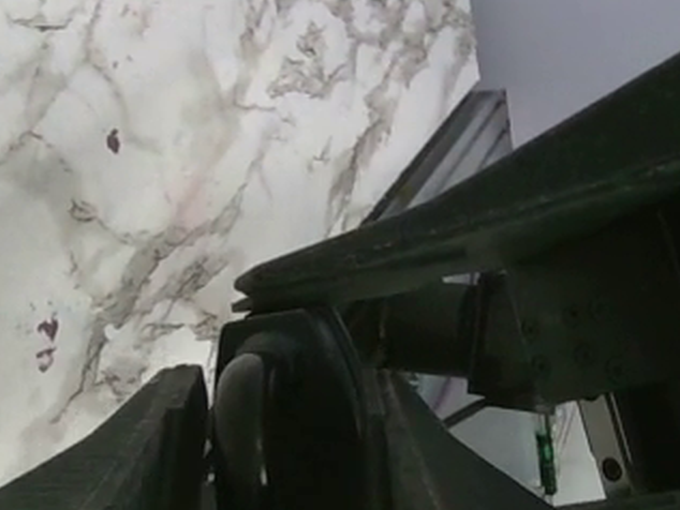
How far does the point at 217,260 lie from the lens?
1.329 ft

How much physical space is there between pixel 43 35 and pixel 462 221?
20.2cm

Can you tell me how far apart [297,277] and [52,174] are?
0.567 feet

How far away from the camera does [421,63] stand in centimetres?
62.5

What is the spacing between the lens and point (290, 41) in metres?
0.456

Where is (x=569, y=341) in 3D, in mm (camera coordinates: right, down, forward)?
(55, 21, 201)

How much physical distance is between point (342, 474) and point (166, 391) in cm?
3.7

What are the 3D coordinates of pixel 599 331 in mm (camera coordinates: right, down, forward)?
(59, 18, 194)

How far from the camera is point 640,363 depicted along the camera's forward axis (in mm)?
186

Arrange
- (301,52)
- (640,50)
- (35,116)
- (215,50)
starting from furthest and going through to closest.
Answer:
(640,50) > (301,52) > (215,50) > (35,116)

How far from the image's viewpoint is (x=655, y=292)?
0.596ft

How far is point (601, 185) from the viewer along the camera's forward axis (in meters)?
0.160

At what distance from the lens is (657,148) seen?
15.7cm

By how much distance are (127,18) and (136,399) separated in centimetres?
25.1

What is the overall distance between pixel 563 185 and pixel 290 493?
0.252ft

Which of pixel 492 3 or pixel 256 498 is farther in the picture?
pixel 492 3

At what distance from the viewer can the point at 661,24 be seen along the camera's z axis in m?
0.686

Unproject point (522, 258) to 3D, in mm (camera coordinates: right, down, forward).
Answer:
(42, 1, 198)

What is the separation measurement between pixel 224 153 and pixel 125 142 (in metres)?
0.070

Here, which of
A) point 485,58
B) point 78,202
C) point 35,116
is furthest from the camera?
point 485,58

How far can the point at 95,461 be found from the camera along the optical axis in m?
0.097

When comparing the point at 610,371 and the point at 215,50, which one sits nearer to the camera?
the point at 610,371

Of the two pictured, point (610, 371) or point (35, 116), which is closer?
point (610, 371)
